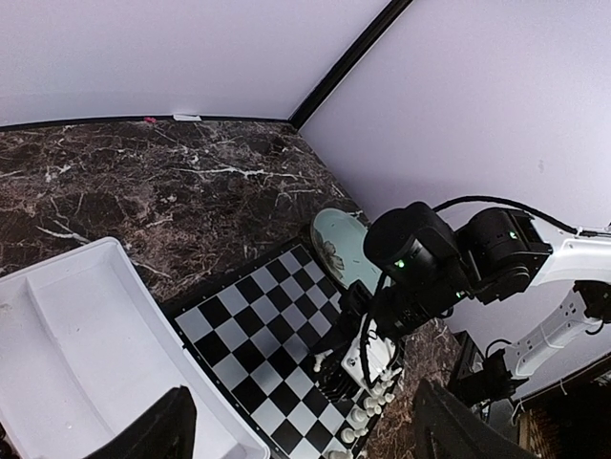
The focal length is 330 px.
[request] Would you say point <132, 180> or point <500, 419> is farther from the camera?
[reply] Point <500, 419>
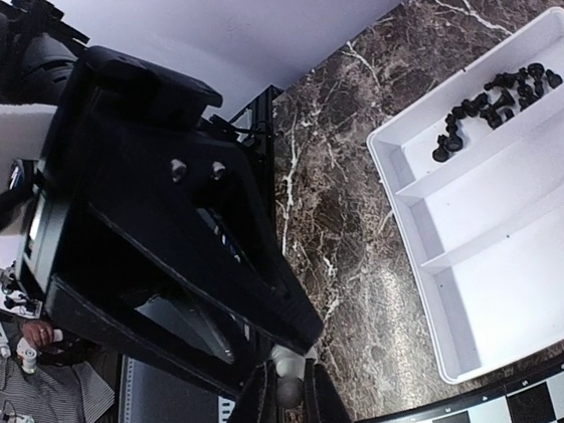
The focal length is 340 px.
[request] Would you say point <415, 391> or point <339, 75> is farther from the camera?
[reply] Point <339, 75>
